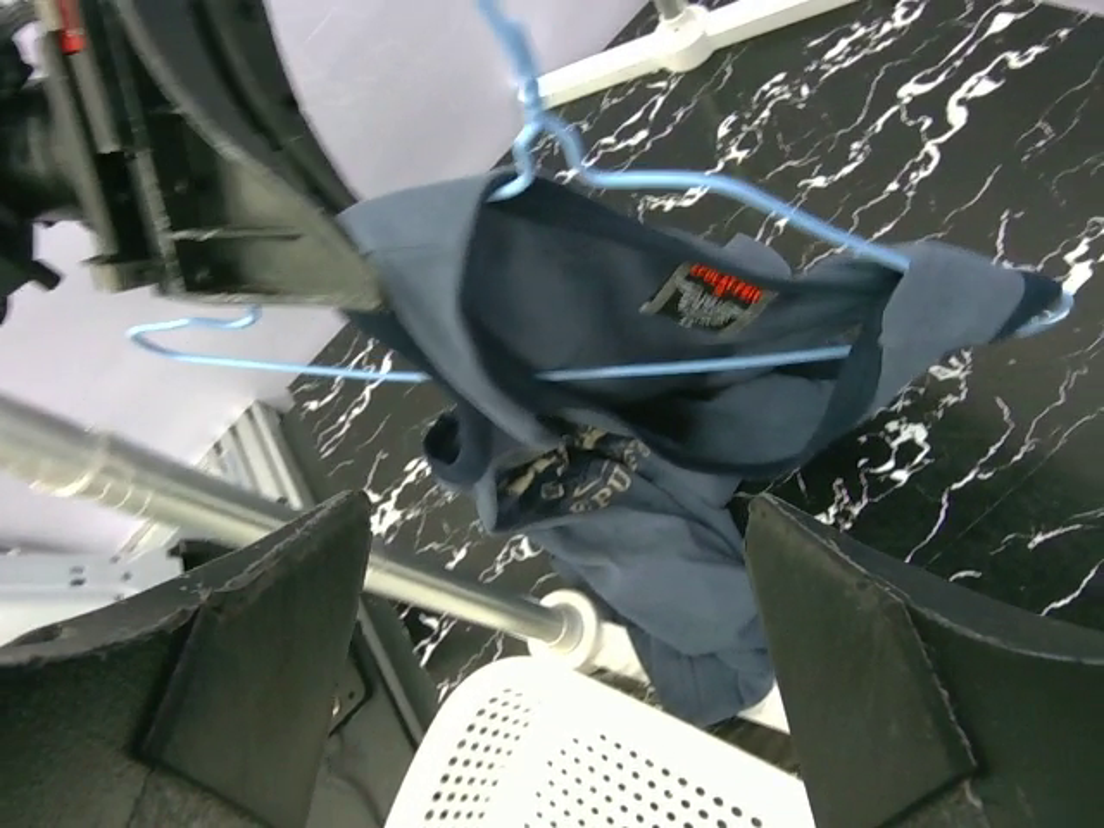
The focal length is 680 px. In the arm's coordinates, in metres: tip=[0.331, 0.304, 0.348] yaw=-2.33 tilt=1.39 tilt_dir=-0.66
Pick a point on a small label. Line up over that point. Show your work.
Small label: at (702, 297)
Where the gripper would land: (815, 682)
Offset right in the image ≈ 0.019 m (measured parallel to the ground, though from here the point appears left of the landing spot)
Offset up in the image ≈ 0.116 m
Image right, in the arm's axes = (cos(yaw), sin(yaw)) = (cos(-2.33), sin(-2.33)) = (-0.688, -0.725)
Image up, in the arm's axes = (-sin(yaw), cos(yaw)) = (0.725, -0.688)
Move = offset right × image right + offset up × image up = 0.019 × (-0.688, -0.725) + 0.116 × (0.725, -0.688) = (0.071, -0.094) m
Goal = tip + move = (0.331, 0.304) + (0.071, -0.094) = (0.402, 0.210) m
Length of the move = √(0.071² + (-0.094)²) = 0.118 m
Lined up already (within 0.02 m)? 0.118 ≥ 0.02, so no
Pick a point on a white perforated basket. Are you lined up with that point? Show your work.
White perforated basket: at (535, 746)
Where the gripper would land: (815, 682)
Offset right in the image ≈ -0.190 m
Offset up in the image ≈ -0.030 m
Image right, in the arm's axes = (cos(yaw), sin(yaw)) = (cos(-2.33), sin(-2.33)) = (-0.688, -0.725)
Image up, in the arm's axes = (-sin(yaw), cos(yaw)) = (0.725, -0.688)
Move = offset right × image right + offset up × image up = -0.190 × (-0.688, -0.725) + (-0.030) × (0.725, -0.688) = (0.109, 0.158) m
Goal = tip + move = (0.331, 0.304) + (0.109, 0.158) = (0.440, 0.462) m
Length of the move = √(0.109² + 0.158²) = 0.192 m
Lined up (within 0.02 m)? 0.192 ≥ 0.02, so no
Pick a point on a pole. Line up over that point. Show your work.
Pole: at (62, 457)
Where the gripper would land: (815, 682)
Offset right in the image ≈ -0.146 m
Offset up in the image ≈ 0.031 m
Image right, in the arm's axes = (cos(yaw), sin(yaw)) = (cos(-2.33), sin(-2.33)) = (-0.688, -0.725)
Image up, in the arm's axes = (-sin(yaw), cos(yaw)) = (0.725, -0.688)
Move = offset right × image right + offset up × image up = -0.146 × (-0.688, -0.725) + 0.031 × (0.725, -0.688) = (0.123, 0.085) m
Goal = tip + move = (0.331, 0.304) + (0.123, 0.085) = (0.454, 0.389) m
Length of the move = √(0.123² + 0.085²) = 0.150 m
Lined up already (within 0.02 m)? 0.150 ≥ 0.02, so no
